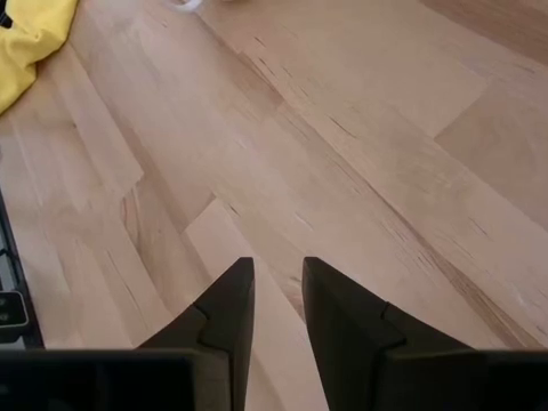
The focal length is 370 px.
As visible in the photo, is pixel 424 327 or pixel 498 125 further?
pixel 498 125

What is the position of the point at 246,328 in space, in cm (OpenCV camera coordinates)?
(-0.6, 2.7, 8.2)

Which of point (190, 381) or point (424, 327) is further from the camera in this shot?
point (424, 327)

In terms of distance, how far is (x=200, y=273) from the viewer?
29.3cm

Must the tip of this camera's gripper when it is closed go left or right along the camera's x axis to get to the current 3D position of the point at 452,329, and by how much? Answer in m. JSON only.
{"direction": "right", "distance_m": 0.096}

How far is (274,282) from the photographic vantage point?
0.865 ft

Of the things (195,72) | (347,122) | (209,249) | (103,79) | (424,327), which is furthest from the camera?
(103,79)

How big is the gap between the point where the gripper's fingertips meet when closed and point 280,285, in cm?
15.6

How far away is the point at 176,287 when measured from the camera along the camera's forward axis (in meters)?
0.300

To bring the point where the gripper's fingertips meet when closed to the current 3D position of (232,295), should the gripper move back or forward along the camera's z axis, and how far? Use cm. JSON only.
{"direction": "back", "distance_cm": 3.1}

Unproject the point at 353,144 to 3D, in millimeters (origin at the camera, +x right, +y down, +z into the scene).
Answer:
(55, -42, 262)

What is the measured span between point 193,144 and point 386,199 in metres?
0.175

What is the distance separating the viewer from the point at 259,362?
0.254 m

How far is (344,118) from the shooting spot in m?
0.270

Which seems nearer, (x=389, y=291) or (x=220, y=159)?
(x=389, y=291)

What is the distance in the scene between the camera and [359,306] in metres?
0.076

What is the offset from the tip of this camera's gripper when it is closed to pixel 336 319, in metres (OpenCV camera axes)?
(0.010, 0.005, -0.028)

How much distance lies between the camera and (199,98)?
33.9 centimetres

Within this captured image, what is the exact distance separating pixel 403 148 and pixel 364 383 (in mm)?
202

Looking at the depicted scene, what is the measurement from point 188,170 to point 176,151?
27 mm

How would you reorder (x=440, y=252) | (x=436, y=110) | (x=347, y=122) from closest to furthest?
(x=440, y=252) < (x=436, y=110) < (x=347, y=122)

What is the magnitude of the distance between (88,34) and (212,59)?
0.222 m

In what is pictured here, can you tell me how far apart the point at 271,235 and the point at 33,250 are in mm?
301

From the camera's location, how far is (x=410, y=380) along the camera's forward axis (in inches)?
2.13

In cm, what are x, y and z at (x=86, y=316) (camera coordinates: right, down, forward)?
(-17.9, 10.6, 33.9)

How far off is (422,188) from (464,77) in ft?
0.249

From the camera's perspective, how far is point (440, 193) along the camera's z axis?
230 mm
